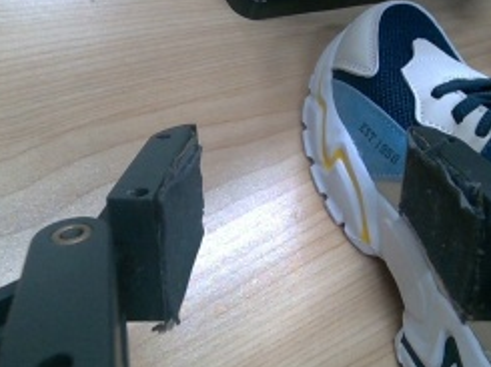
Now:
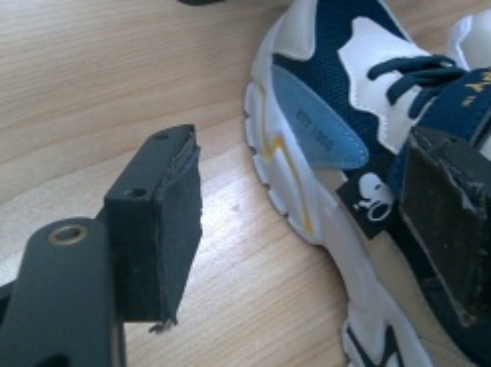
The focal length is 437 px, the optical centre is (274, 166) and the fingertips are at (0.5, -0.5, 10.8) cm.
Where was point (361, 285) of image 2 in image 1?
[420, 296]
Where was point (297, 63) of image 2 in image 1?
[361, 79]
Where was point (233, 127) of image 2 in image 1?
[291, 137]
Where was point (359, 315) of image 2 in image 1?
[416, 326]
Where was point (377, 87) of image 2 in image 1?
[442, 105]
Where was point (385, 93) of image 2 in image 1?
[451, 111]
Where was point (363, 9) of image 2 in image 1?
[422, 30]
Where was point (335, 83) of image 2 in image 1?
[400, 99]
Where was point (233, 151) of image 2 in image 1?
[291, 160]
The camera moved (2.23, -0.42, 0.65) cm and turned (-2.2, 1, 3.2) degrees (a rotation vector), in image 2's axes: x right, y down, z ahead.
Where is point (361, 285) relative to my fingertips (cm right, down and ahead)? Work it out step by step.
In image 1: (420, 296)
Lens distortion: small
Corrected for the turn = (420, 296) rotated by (2.2, -1, -3.2) degrees = (417, 269)
Parallax in x = 417 − 361 = 56 px
Pixels from centre = 417 − 274 = 143 px
Depth = (focal length × move right − pixels from centre × move ahead) / parallax = (437 × 2.23 − 143 × 0.65) / 56 = (974.51 − 92.95) / 56 = 881.56 / 56 = 15.7 cm
Right of the camera = (x − centre x) × depth / focal length = (361 − 274) × 15.7 / 437 = 3.1 cm
Down from the camera = (y − centre y) × depth / focal length = (285 − 166) × 15.7 / 437 = 4.3 cm
Offset = (right, down, depth) − fingertips = (3.1, 4.3, 15.7) − (0.5, -0.5, 10.8) = (2.6, 4.8, 4.9) cm
Would the fingertips close on that exact spot? no
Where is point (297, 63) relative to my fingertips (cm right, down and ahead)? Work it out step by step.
In image 1: (361, 79)
Lens distortion: small
Corrected for the turn = (361, 79) rotated by (2.2, -1, -3.2) degrees = (348, 57)
Parallax in x = 348 − 297 = 51 px
Pixels from centre = 348 − 274 = 74 px
Depth = (focal length × move right − pixels from centre × move ahead) / parallax = (437 × 2.23 − 74 × 0.65) / 51 = (974.51 − 48.1) / 51 = 926.41 / 51 = 18.2 cm
Right of the camera = (x − centre x) × depth / focal length = (297 − 274) × 18.2 / 437 = 1.0 cm
Down from the camera = (y − centre y) × depth / focal length = (63 − 166) × 18.2 / 437 = -4.3 cm
Offset = (right, down, depth) − fingertips = (1.0, -4.3, 18.2) − (0.5, -0.5, 10.8) = (0.5, -3.8, 7.4) cm
Would the fingertips close on that exact spot? no
